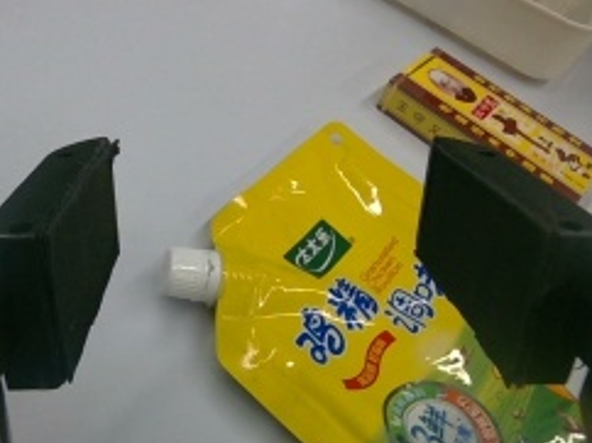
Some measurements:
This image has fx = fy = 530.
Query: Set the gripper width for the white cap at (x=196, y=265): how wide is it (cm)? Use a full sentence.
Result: The estimated width of the white cap at (x=196, y=265) is 2.1 centimetres.
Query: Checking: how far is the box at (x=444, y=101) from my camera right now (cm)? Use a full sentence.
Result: Looking through the camera, the box at (x=444, y=101) is about 30.8 centimetres away.
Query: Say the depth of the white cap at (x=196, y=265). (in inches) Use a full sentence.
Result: From the viewpoint of this photo, the white cap at (x=196, y=265) is 8.1 inches away.
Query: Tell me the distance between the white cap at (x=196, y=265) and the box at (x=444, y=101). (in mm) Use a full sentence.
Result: The estimated distance from the box at (x=444, y=101) to the white cap at (x=196, y=265) is 189 millimetres.
